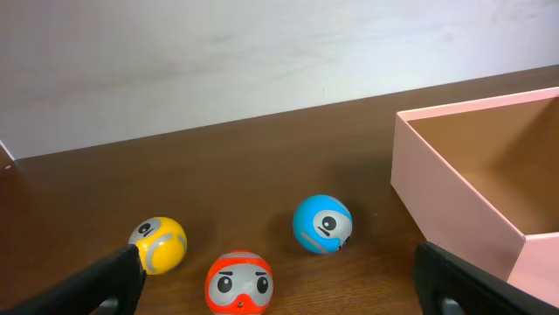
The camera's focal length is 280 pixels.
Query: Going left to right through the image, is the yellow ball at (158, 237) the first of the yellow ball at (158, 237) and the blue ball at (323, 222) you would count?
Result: Yes
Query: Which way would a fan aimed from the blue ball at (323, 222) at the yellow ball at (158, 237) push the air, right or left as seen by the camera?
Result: Left
